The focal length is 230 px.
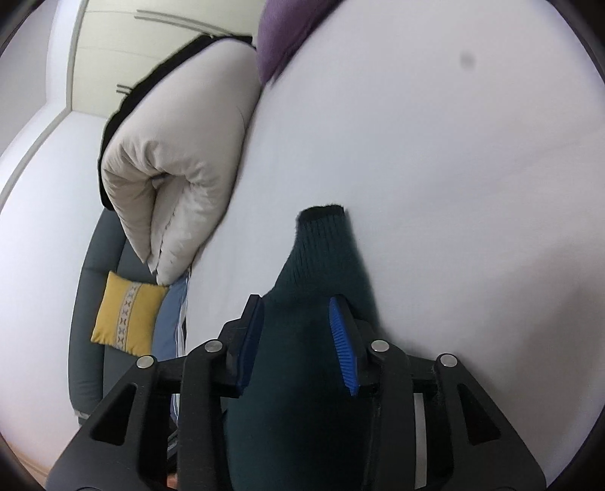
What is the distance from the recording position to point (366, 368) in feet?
0.227

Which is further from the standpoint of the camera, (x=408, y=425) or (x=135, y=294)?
(x=135, y=294)

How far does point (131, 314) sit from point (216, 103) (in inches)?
44.61

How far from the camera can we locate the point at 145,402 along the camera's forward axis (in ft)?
0.150

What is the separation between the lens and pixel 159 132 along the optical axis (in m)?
0.320

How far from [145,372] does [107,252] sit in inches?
63.68

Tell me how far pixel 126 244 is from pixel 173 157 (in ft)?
4.183

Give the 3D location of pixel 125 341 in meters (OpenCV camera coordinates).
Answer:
(-0.911, 0.493, 0.911)

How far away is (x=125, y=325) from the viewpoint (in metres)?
0.947

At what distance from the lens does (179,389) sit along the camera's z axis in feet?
0.199

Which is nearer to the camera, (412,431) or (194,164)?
(412,431)

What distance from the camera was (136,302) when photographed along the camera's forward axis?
1024 mm

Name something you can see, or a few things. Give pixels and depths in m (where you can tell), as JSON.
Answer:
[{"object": "bed", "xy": [454, 189]}, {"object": "sweater", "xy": [325, 264]}, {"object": "duvet", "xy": [178, 170]}, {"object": "yellow cushion", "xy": [125, 317], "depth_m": 0.962}, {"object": "grey sofa", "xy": [95, 302]}]

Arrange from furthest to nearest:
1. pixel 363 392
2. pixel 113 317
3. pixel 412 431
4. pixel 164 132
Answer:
pixel 113 317
pixel 164 132
pixel 363 392
pixel 412 431

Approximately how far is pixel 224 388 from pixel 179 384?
16 mm

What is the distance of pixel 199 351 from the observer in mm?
71

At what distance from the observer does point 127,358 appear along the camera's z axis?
3.234 feet

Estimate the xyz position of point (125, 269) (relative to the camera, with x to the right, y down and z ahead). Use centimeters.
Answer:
(-108.0, 12.9, 116.8)
